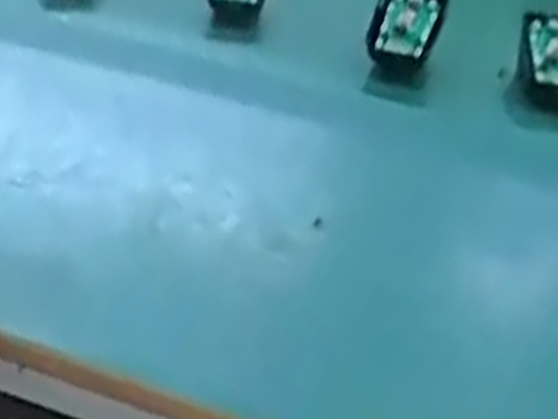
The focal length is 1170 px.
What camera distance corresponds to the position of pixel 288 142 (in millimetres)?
671

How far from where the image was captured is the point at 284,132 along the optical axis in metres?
0.681

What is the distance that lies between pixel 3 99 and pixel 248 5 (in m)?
0.220

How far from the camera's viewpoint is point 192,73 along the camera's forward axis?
0.814 metres

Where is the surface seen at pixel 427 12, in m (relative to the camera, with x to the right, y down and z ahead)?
(0.098, -0.131, 0.804)

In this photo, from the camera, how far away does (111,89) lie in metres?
0.723

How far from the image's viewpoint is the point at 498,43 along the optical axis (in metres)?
0.808

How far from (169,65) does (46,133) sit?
0.168m

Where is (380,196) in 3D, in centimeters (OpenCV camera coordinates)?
(6.5, -0.8, 76.6)

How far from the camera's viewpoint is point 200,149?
648 mm

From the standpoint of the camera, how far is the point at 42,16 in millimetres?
847

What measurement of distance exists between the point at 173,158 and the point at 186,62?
0.180 metres

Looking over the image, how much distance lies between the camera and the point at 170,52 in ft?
2.685

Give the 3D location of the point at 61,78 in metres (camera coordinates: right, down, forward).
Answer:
(-0.135, -0.082, 0.724)

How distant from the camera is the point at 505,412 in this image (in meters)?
0.893

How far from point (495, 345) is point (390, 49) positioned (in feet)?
0.721
